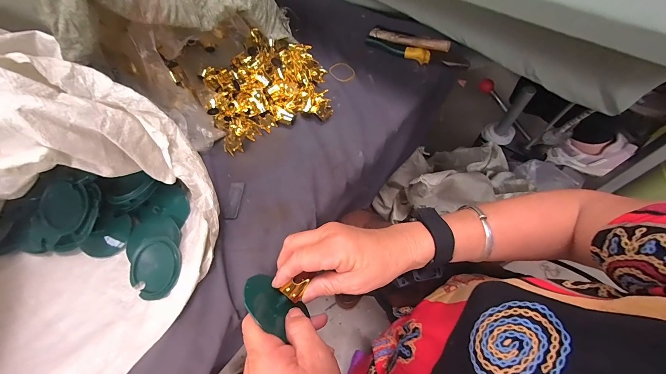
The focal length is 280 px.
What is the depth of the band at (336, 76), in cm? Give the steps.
Edge pixels: (328, 72), (355, 72)
Real size ≈ 5.0 cm
Size in the image = 355 - 328 = 27 px
Distance from the camera = focal length × real size / size in the image = 280 × 5.0 / 27 = 51.9 cm
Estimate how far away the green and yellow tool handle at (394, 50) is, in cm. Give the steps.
Edge pixels: (365, 42), (430, 58)
Real size ≈ 12.6 cm
Size in the image = √((430 - 365)² + (58 - 42)²) = 67 px
Distance from the camera = focal length × real size / size in the image = 280 × 12.6 / 67 = 52.7 cm
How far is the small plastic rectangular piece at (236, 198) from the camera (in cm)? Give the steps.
Edge pixels: (238, 182), (229, 219)
Real size ≈ 5.8 cm
Size in the image = √((238 - 229)² + (219 - 182)²) = 38 px
Distance from the camera = focal length × real size / size in the image = 280 × 5.8 / 38 = 42.7 cm
